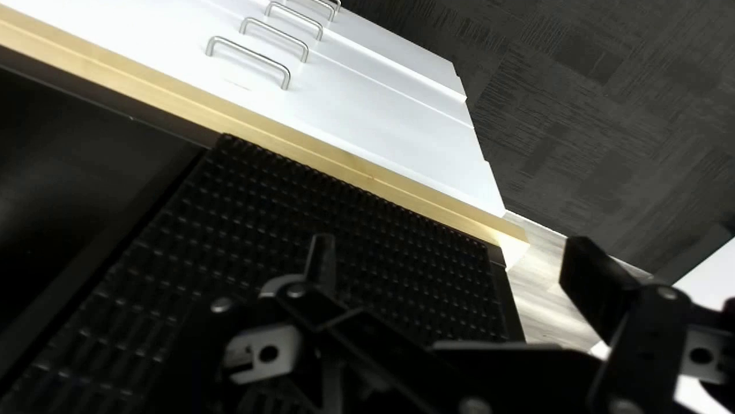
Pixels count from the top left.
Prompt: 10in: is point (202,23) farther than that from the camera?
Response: Yes

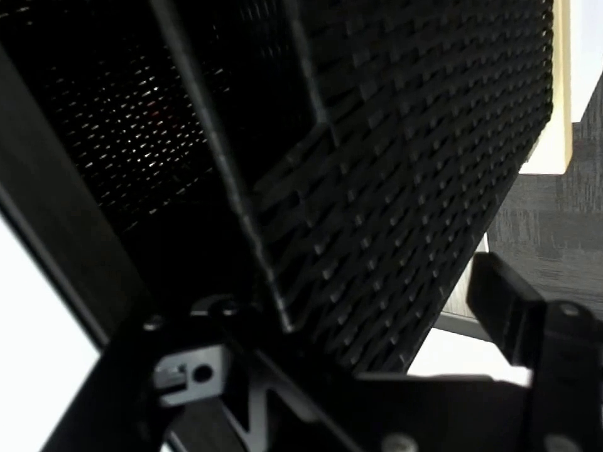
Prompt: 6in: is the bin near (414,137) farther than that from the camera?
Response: Yes

